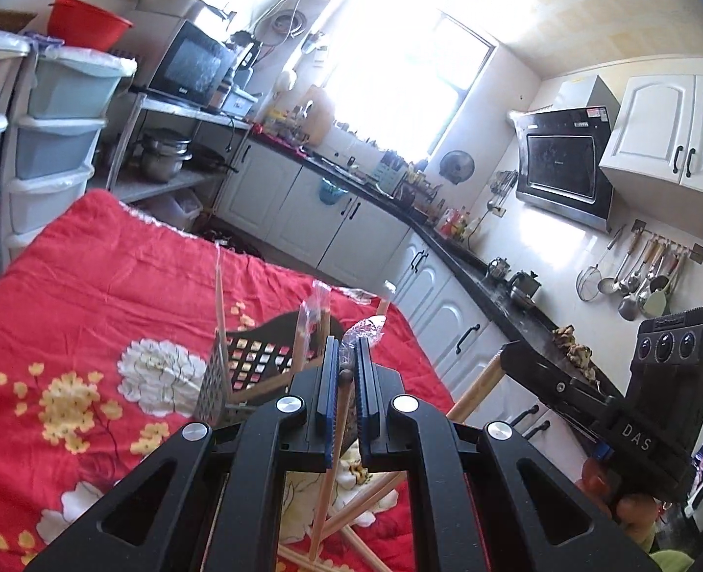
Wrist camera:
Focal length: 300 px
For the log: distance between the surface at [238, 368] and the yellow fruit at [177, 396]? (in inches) I don't see a yellow fruit.
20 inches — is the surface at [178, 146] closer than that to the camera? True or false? False.
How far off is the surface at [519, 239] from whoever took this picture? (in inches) Roughly 67 inches.
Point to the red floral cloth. [112, 276]
